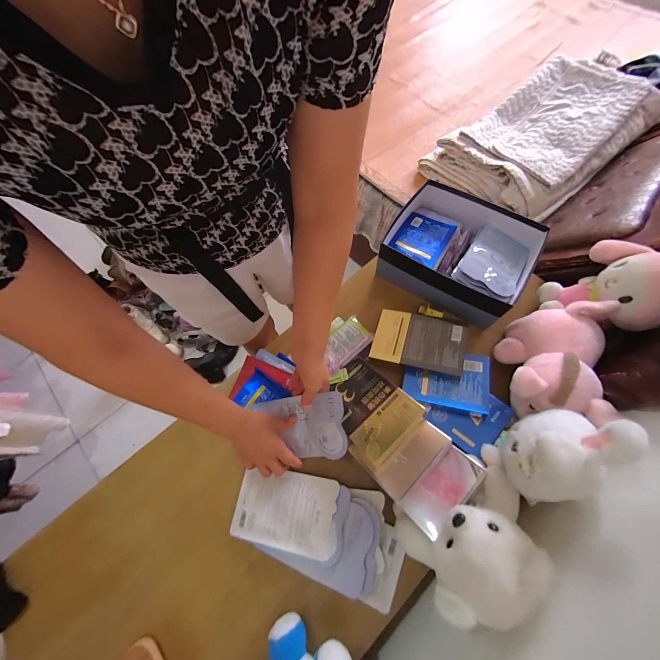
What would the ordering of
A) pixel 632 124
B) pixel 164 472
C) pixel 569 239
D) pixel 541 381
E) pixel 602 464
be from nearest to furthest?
pixel 602 464, pixel 541 381, pixel 164 472, pixel 569 239, pixel 632 124

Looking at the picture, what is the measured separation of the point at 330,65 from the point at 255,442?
473 millimetres

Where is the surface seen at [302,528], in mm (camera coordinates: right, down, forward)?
(-46, 335, 467)

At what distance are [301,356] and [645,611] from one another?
1.551ft

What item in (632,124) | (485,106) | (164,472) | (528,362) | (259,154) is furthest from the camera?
(485,106)

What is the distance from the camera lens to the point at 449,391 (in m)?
0.53

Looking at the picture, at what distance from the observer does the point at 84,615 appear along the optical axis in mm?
461

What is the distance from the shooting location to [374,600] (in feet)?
1.46

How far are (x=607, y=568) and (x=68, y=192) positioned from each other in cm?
62.8

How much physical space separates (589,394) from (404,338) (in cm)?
29.9

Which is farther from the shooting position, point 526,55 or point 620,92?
point 526,55

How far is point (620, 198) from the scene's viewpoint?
634mm

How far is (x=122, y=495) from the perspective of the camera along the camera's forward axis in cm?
54.5

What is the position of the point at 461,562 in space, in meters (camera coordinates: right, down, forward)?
(0.154, 0.274, 0.326)

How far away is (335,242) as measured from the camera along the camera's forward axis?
36.6cm

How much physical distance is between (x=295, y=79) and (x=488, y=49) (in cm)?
185.8

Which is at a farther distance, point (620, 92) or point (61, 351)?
point (620, 92)

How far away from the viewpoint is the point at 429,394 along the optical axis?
535mm

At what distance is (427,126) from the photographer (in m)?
1.09

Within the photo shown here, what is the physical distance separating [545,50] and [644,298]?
5.046 ft

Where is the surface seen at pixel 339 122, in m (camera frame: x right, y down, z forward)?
(0.009, -0.189, 0.252)

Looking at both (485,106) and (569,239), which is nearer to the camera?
(569,239)

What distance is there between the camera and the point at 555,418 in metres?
0.38
